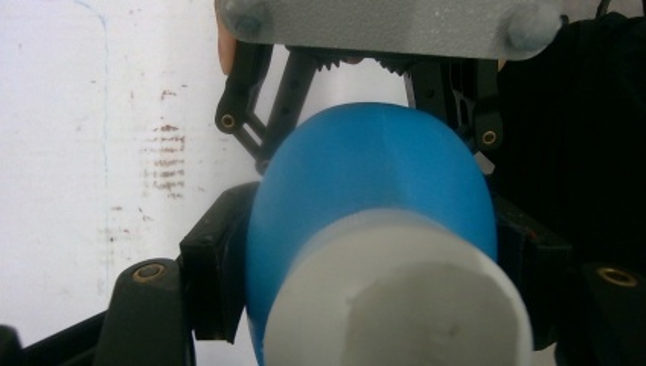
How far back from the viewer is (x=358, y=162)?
0.246 ft

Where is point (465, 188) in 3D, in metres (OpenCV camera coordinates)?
(0.034, 0.001, 0.079)

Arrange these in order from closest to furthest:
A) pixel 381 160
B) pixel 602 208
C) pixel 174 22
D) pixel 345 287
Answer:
pixel 345 287 → pixel 381 160 → pixel 174 22 → pixel 602 208

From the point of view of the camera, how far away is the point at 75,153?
1.058 feet

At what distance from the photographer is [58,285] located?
13.02 inches

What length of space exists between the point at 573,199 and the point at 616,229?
0.05 meters

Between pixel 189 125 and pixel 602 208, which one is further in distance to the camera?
pixel 602 208

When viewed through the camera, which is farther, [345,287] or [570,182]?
[570,182]

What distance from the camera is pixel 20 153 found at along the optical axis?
0.32 meters

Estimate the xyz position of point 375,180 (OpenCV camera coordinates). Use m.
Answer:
(0.011, -0.001, 0.072)

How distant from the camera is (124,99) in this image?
320 millimetres

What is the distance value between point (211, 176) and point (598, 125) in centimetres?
42.5

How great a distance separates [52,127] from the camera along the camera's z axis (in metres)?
0.32

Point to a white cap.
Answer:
(396, 304)

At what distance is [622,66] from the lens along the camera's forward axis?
0.37 meters

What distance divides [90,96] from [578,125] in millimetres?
529

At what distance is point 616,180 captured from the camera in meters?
0.35

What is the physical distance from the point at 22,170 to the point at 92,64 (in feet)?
0.41
